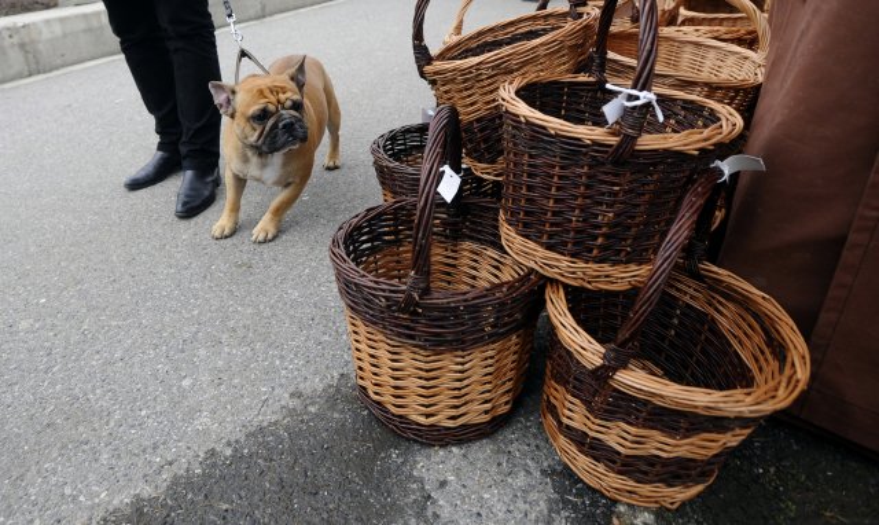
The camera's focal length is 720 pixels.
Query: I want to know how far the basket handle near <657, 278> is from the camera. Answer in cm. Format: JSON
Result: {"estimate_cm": 79.8}
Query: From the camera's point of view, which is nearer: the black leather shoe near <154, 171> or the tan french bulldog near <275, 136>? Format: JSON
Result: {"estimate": "tan french bulldog"}
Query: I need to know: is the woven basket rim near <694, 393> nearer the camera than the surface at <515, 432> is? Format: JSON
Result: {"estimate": true}
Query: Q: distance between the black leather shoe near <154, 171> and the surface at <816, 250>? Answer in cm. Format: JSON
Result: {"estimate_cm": 150.2}
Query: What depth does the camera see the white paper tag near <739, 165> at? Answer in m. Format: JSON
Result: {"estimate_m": 0.871}
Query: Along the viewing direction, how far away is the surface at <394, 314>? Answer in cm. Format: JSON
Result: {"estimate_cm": 90.8}
